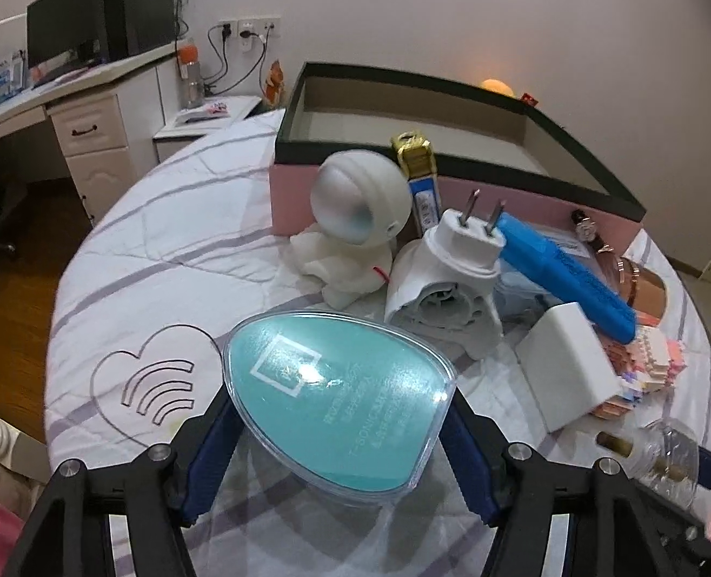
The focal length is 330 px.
Query: The surface at (183,366) closer than 8.4 cm to the lens? Yes or no?
Result: no
Query: How far is the surface at (399,482) from where the picture was taken? In cm, please. Roughly is fine.
Result: approximately 8 cm
Query: camera to the surface at (347,153) distance pls
In cm, please. Roughly is fine.
Result: approximately 13 cm
Query: Which is closer: the surface at (440,73), the surface at (122,139)?
Result: the surface at (122,139)
Query: Given the surface at (591,127) and the surface at (245,135), return the one farther from the camera.
Result: the surface at (591,127)
